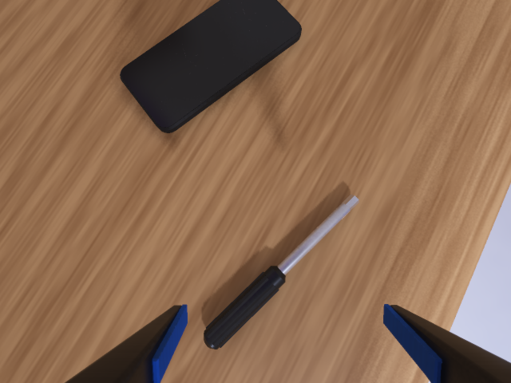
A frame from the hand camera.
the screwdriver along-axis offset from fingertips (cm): 7
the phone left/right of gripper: left
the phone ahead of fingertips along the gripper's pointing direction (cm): 12
